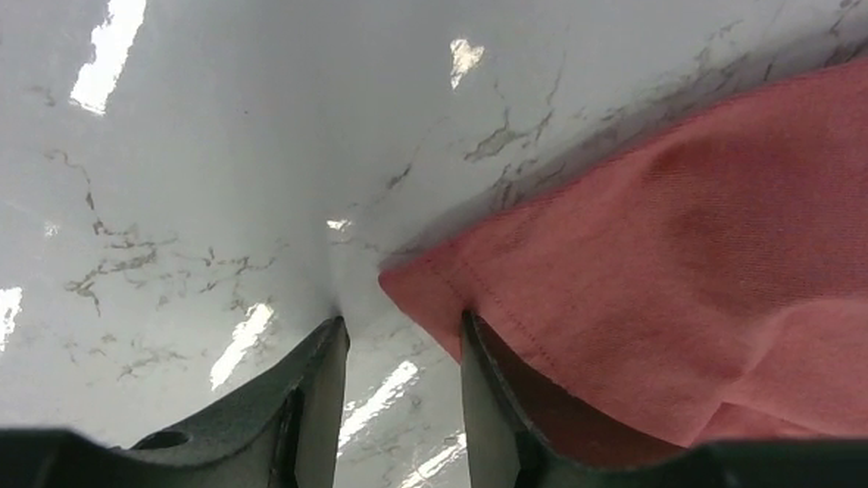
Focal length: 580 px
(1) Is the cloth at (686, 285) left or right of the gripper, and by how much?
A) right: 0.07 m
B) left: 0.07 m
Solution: A) right: 0.07 m
